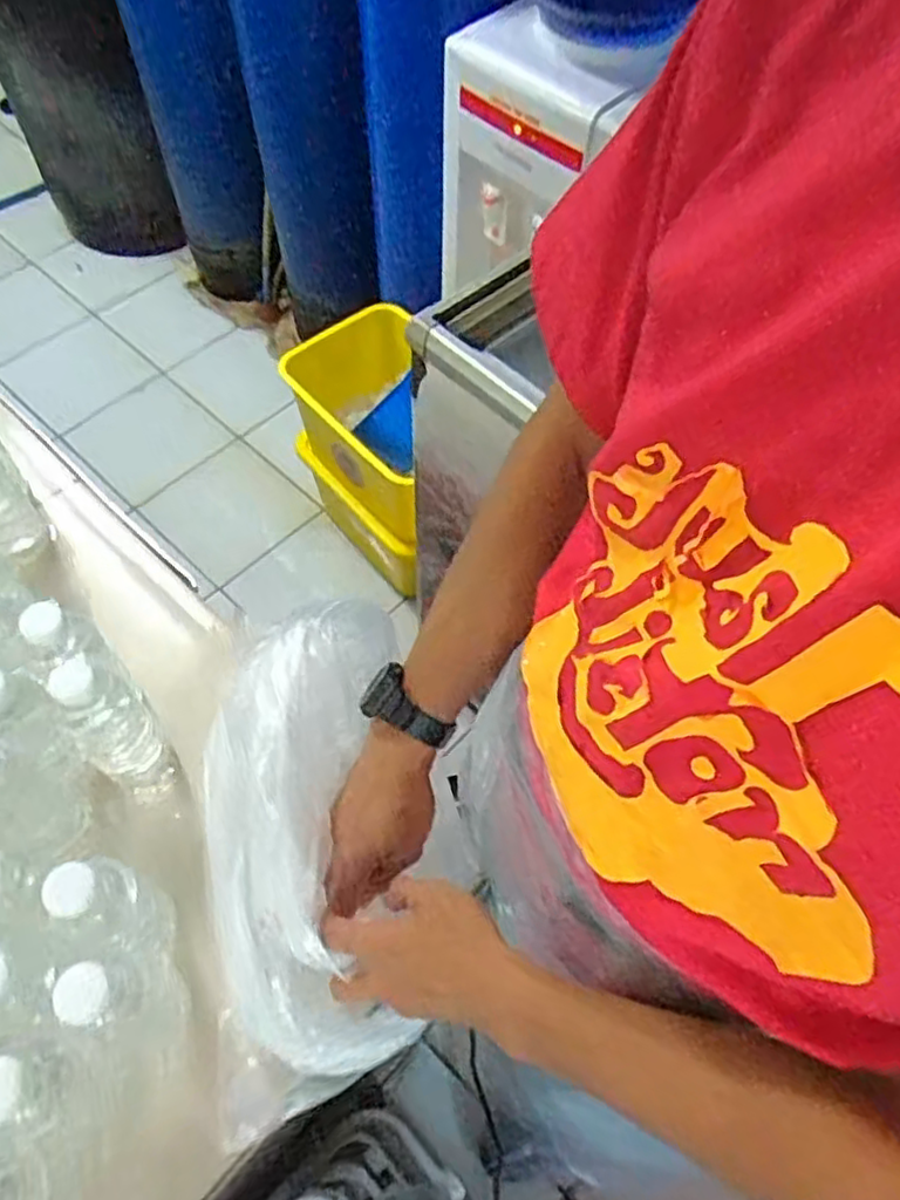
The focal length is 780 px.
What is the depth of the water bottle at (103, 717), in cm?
63.2
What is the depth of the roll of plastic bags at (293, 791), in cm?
57.9
